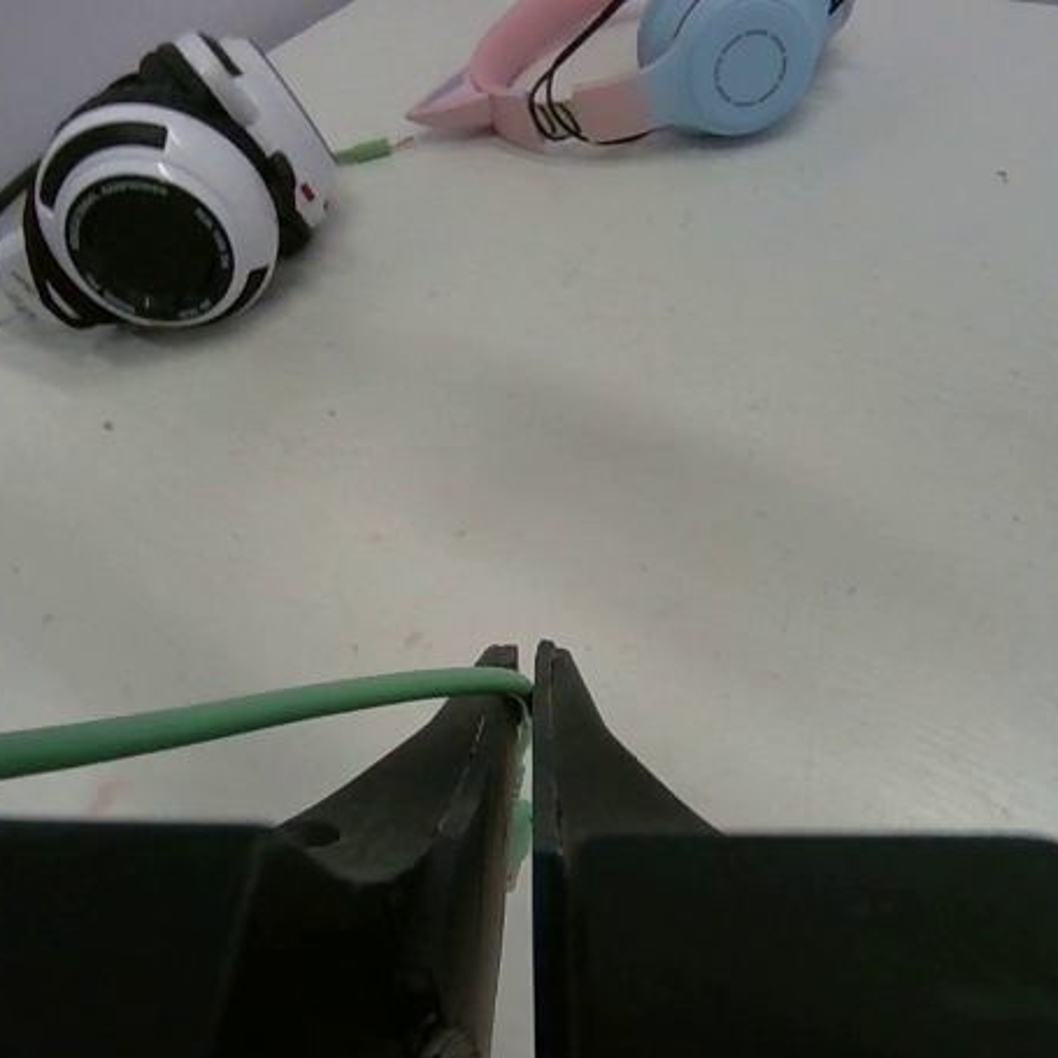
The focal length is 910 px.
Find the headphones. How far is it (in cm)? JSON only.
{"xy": [168, 196], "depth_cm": 36.5}
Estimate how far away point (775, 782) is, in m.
0.25
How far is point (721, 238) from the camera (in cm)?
40.6
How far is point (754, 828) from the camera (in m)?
0.24
